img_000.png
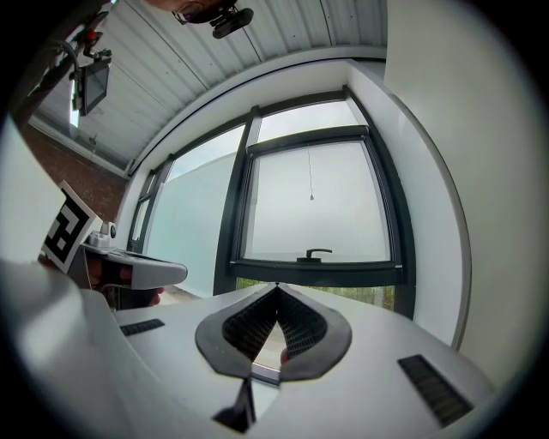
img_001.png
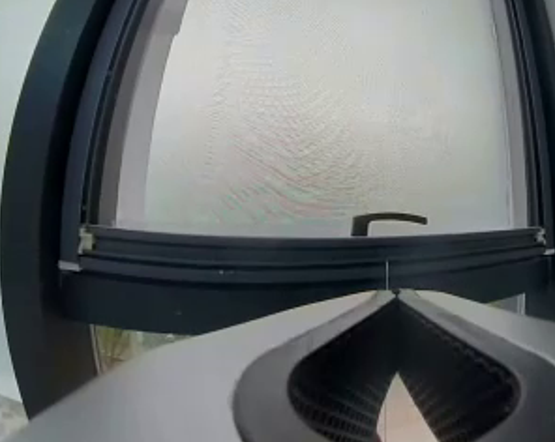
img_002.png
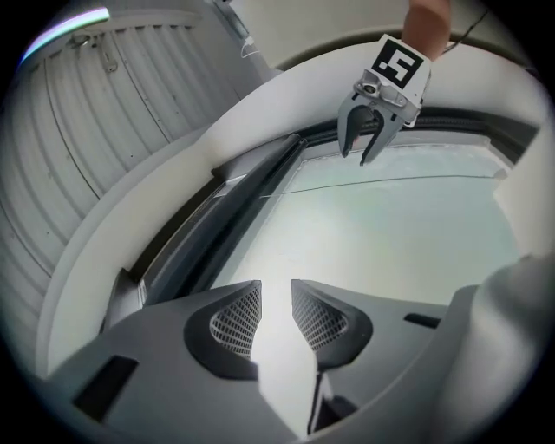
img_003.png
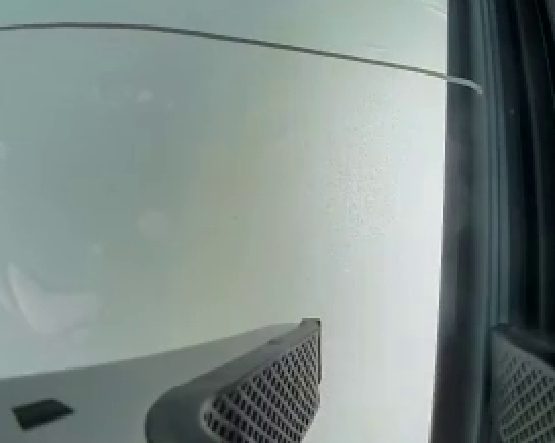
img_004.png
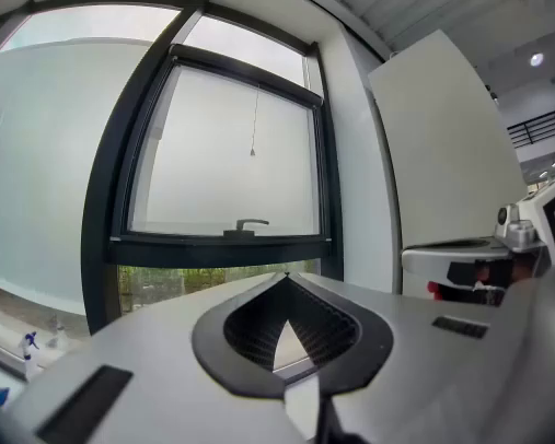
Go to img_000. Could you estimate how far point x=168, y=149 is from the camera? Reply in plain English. Relative to the camera, point x=168, y=149 sits at a depth of 157.3 cm.
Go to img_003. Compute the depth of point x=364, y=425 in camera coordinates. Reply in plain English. From the lens, point x=364, y=425 is about 15.2 cm away.
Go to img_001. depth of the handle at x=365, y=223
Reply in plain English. The z-distance from the camera to the handle at x=365, y=223 is 44.2 cm.
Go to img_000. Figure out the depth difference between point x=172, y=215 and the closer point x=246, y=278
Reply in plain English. From the viewpoint, point x=172, y=215 is farther than point x=246, y=278 by approximately 53.7 cm.
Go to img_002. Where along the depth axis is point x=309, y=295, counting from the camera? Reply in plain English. The distance from the camera to point x=309, y=295 is 8.9 cm.
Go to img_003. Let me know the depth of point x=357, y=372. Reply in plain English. The camera sees point x=357, y=372 at a depth of 15.6 cm.
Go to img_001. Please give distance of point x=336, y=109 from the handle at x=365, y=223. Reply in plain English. The real-world distance between point x=336, y=109 and the handle at x=365, y=223 is approximately 19.5 cm.
